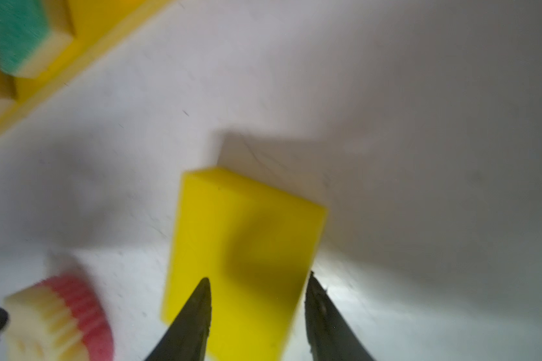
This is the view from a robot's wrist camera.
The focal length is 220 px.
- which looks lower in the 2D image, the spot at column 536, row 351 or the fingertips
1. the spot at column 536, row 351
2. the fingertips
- 1
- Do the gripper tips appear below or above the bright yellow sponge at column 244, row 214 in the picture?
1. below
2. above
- 1
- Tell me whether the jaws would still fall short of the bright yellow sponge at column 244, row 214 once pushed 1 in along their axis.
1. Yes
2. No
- 2
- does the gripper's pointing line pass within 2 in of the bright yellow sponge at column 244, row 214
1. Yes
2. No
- 1
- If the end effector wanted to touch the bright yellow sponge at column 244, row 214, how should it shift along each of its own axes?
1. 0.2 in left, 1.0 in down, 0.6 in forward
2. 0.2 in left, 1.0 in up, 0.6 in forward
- 2
